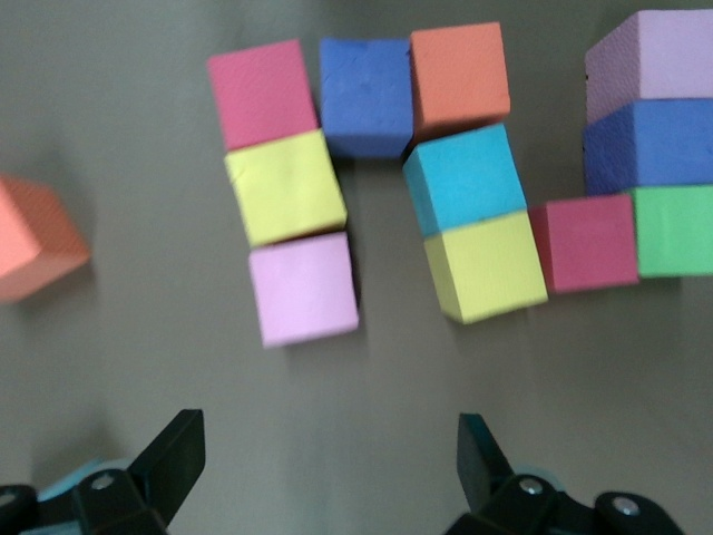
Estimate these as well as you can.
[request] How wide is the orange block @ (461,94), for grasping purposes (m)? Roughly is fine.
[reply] 0.06 m
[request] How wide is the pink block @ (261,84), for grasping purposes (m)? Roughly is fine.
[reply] 0.06 m
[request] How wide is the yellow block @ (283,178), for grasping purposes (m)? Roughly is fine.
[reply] 0.06 m
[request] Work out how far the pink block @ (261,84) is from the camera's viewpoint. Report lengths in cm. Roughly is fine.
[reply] 27 cm
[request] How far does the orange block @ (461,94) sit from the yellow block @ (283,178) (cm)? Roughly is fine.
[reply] 13 cm
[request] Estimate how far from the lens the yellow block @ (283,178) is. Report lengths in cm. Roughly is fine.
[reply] 28 cm
